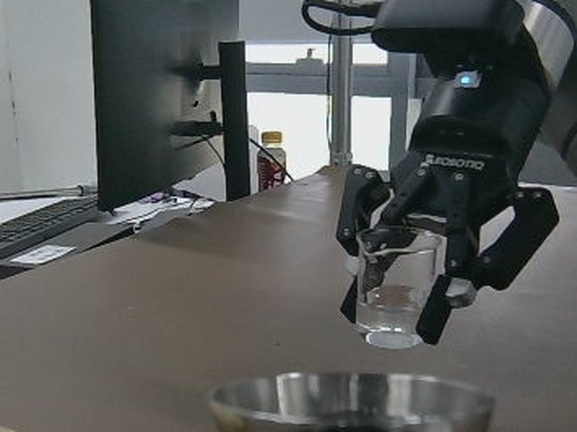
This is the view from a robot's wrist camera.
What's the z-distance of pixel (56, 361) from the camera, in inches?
23.5 inches
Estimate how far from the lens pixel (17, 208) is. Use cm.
156.2 centimetres
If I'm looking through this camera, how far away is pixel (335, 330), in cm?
65.3 centimetres
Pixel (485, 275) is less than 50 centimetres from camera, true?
yes
